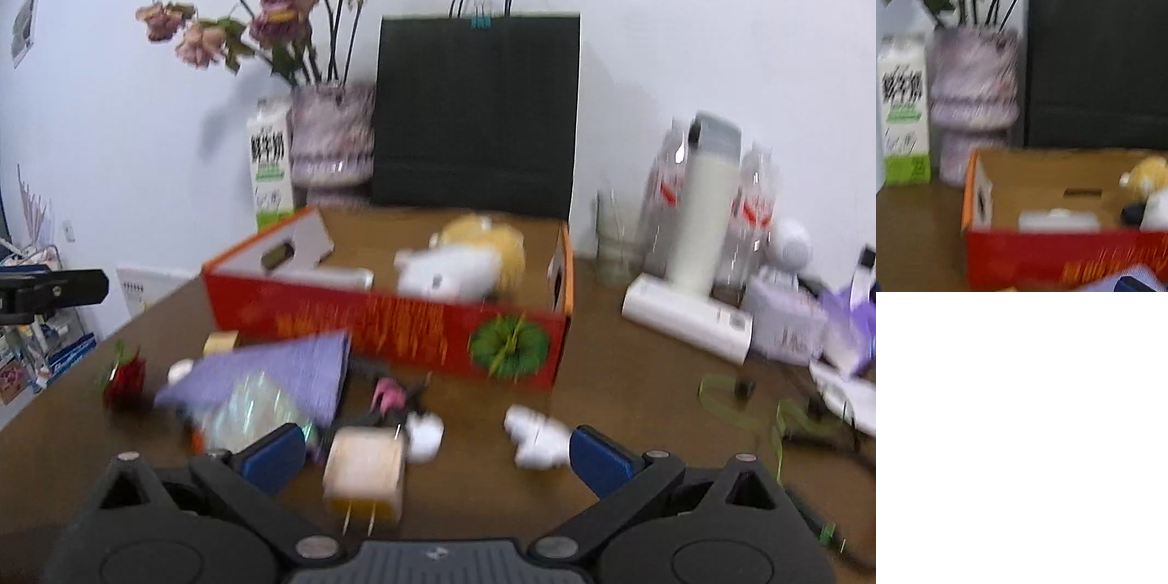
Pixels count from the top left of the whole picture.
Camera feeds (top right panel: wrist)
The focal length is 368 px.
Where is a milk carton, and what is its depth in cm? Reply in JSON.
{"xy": [902, 109], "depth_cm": 53.2}
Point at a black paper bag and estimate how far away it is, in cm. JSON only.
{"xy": [1112, 68], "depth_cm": 49.8}
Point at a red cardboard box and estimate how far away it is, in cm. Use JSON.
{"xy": [1110, 254], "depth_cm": 32.0}
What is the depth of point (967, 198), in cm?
36.0
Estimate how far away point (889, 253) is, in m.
0.40
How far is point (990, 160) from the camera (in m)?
0.52
